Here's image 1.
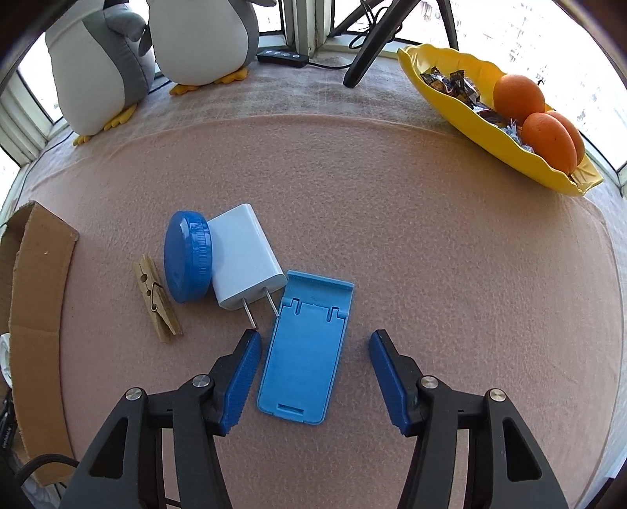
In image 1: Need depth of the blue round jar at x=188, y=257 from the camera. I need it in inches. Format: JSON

{"estimate_in": 3.9}

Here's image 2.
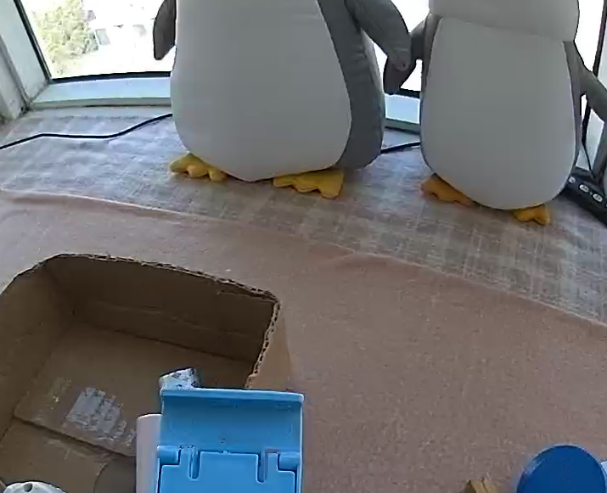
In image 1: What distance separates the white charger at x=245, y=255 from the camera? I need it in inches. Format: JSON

{"estimate_in": 4.5}

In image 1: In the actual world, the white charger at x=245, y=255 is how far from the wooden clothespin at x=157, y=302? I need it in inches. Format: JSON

{"estimate_in": 2.5}

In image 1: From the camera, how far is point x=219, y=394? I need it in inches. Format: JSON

{"estimate_in": 2.7}

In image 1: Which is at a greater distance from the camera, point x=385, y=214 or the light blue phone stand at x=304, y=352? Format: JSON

{"estimate": "point x=385, y=214"}

